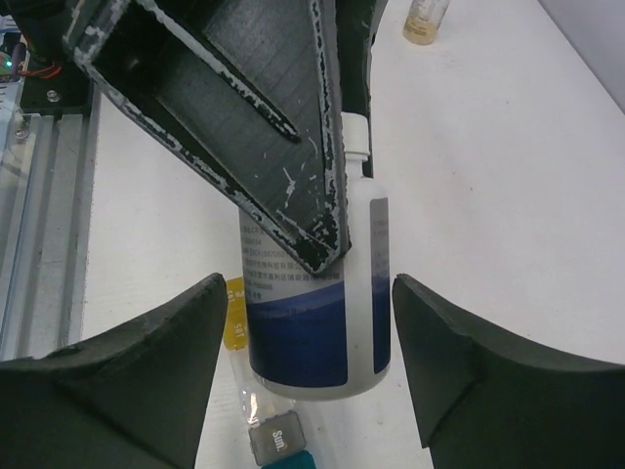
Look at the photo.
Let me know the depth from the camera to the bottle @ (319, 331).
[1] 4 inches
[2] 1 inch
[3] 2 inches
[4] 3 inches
1
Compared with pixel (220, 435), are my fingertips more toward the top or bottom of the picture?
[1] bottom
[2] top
2
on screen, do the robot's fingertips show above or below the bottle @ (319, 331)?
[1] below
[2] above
2
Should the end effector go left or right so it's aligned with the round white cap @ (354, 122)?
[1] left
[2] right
2
